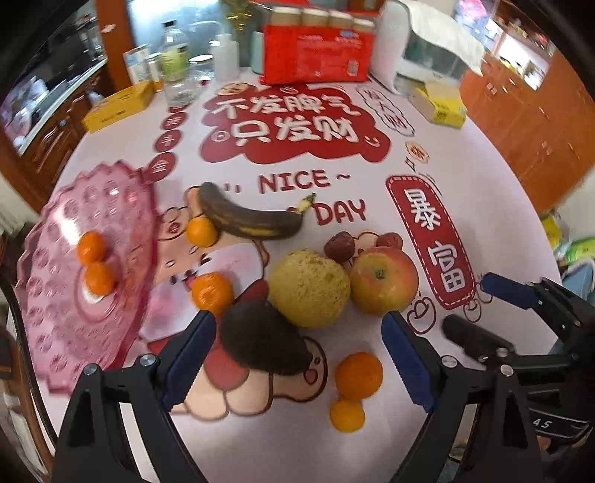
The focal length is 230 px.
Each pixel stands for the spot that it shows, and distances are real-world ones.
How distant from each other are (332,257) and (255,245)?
0.271 ft

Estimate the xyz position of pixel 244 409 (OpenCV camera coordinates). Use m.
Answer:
(-0.048, 0.147, 0.173)

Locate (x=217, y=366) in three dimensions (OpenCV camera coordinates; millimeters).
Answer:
(-75, 108, 188)

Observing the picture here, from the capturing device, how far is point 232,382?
0.600ft

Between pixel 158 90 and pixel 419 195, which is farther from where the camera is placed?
pixel 158 90

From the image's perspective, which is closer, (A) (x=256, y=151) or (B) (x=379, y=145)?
(A) (x=256, y=151)

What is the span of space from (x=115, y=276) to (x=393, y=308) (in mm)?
300

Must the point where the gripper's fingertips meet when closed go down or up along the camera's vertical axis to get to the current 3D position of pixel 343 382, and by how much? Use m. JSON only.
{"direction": "down", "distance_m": 0.074}

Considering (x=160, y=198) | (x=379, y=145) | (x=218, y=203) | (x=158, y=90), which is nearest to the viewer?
(x=218, y=203)

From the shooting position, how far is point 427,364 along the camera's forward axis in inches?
2.64

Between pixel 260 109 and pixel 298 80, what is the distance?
0.480 feet

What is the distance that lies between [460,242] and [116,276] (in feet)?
1.514

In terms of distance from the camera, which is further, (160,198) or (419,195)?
(419,195)

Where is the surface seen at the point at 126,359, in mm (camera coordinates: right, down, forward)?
(-181, 115, 175)

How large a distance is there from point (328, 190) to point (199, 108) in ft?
1.043

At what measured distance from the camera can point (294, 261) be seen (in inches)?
6.84

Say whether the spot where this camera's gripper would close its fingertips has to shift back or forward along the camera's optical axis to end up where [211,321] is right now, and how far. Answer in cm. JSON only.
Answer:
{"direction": "back", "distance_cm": 2.4}

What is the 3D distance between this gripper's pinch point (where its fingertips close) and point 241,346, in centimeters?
6.1

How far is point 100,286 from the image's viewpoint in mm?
176

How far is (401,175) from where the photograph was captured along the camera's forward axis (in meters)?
0.315

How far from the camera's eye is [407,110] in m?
0.422

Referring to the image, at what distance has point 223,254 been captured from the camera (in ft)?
0.776

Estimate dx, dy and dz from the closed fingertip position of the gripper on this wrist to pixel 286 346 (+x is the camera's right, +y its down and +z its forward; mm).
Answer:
(-7, 37, 34)

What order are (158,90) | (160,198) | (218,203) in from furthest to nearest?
(158,90), (160,198), (218,203)

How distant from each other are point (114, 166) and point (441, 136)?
2.002ft

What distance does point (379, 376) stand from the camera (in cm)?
16.7

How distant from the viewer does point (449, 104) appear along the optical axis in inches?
15.03
